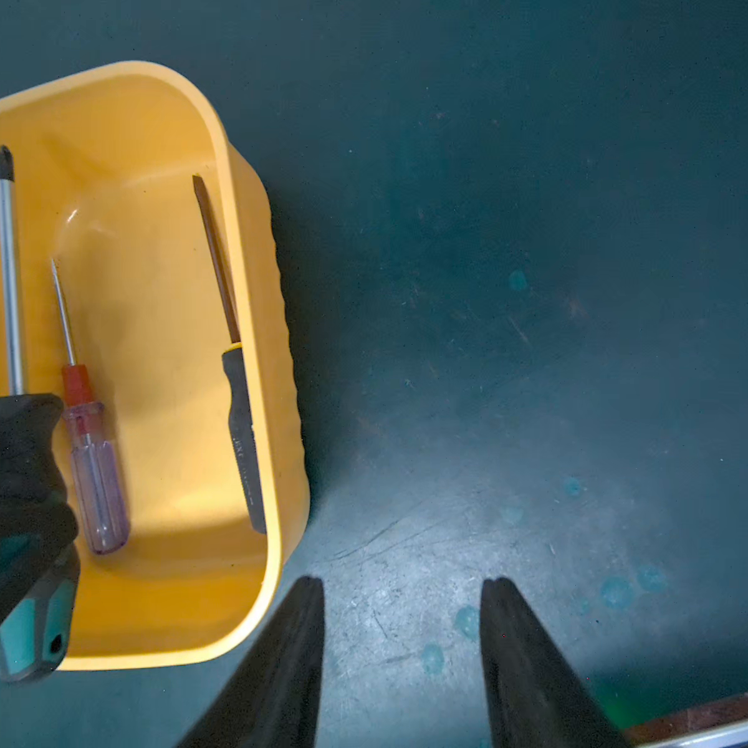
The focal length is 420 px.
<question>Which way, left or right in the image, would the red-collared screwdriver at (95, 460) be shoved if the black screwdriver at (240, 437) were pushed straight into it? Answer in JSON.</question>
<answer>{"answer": "left"}</answer>
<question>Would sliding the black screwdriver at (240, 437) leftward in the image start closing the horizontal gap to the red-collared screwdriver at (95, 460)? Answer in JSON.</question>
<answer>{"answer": "yes"}</answer>
